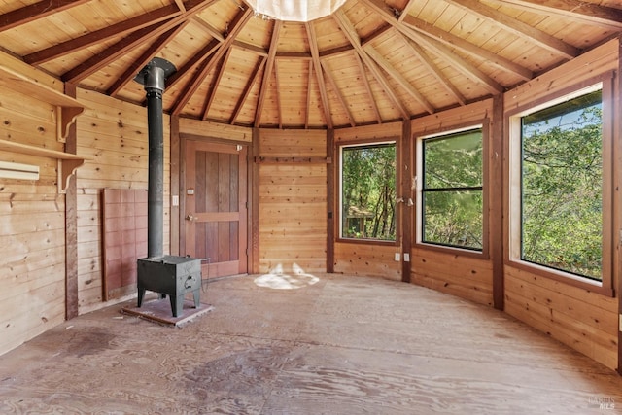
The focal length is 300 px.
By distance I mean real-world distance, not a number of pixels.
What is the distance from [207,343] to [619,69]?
369 cm

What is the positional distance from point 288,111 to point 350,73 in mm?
1154

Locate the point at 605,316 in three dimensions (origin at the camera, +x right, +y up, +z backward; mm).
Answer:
(2157, -796, -2229)

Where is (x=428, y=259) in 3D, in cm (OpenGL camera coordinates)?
(157, -70, -409)

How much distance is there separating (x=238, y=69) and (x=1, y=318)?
327 centimetres

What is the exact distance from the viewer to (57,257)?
2.86 m

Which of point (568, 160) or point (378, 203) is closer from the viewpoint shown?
point (568, 160)

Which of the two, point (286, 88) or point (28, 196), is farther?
point (286, 88)

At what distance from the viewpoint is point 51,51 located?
255 cm

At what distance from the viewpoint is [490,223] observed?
133 inches

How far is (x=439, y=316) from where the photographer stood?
10.2 ft

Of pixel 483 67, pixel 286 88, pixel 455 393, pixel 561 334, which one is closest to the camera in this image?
pixel 455 393

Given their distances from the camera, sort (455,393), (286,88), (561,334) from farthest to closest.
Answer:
1. (286,88)
2. (561,334)
3. (455,393)

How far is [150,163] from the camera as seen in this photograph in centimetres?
324

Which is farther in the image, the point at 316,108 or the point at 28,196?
the point at 316,108

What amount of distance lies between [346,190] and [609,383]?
3508mm

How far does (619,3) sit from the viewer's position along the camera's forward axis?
1.99 m

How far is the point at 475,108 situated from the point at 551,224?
4.95 ft

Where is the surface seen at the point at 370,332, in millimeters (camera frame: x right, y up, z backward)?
(534, -1121, -2725)

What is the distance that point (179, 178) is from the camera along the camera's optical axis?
4.12 m

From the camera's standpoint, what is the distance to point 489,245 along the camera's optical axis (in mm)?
3396

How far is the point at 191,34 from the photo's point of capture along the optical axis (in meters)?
3.00

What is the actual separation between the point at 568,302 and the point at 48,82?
492cm
